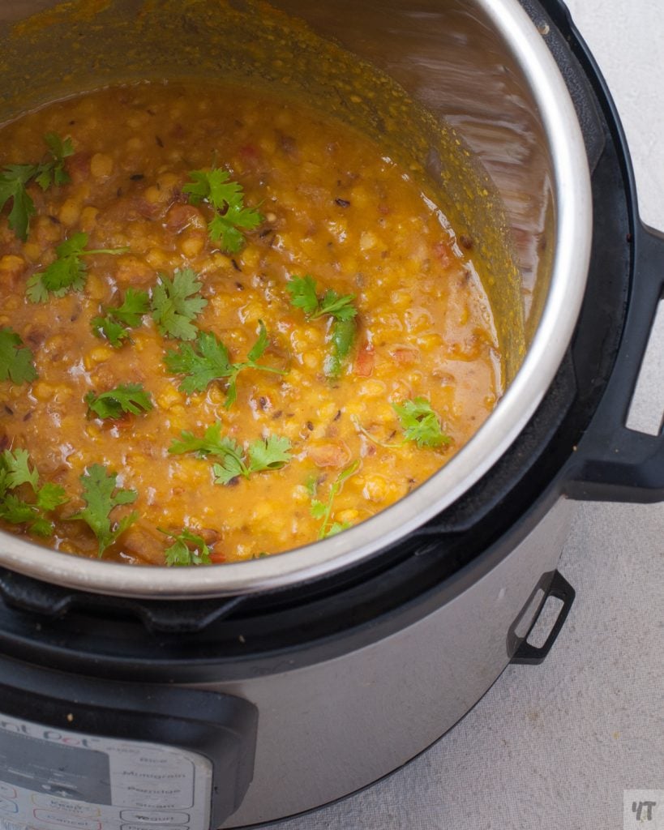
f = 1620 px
depth of the chopped coriander garnish @ [215, 364]
a: 531 millimetres
b: 121 millimetres
c: 254 millimetres
Answer: a: 531 millimetres
the black plastic handle @ [545, 649] vs the 'yogurt' button label, which is further away
a: the 'yogurt' button label
b: the black plastic handle
Answer: b: the black plastic handle
Which one is deeper in the image, the surface at [212, 672] or the surface at [80, 36]?
a: the surface at [80, 36]
b: the surface at [212, 672]
Answer: a: the surface at [80, 36]
Compute the depth of the surface at [163, 495] in camera coordinates.
a: 520 millimetres
b: 254 millimetres
Answer: a: 520 millimetres
Checking: how far is the surface at [143, 383] from my camera right now?
a: 535 millimetres
b: 980 millimetres
Answer: a: 535 millimetres
